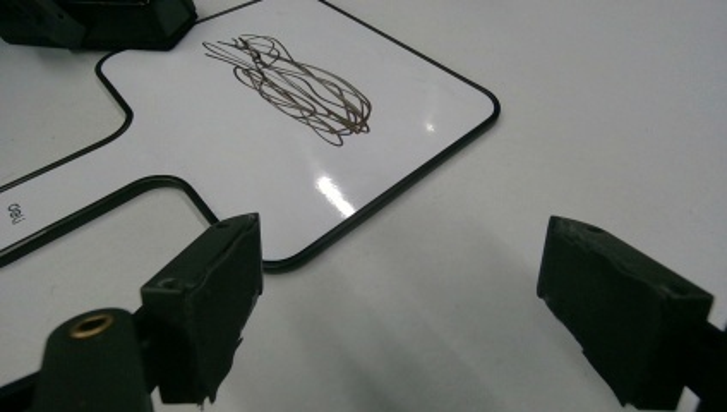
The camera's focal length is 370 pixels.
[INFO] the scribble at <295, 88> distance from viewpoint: 21.9 cm
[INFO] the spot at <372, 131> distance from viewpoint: 19.6 cm
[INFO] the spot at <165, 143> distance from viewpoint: 19.3 cm
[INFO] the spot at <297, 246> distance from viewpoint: 15.6 cm
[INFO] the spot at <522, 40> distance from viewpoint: 25.5 cm
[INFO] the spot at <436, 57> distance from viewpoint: 24.3 cm
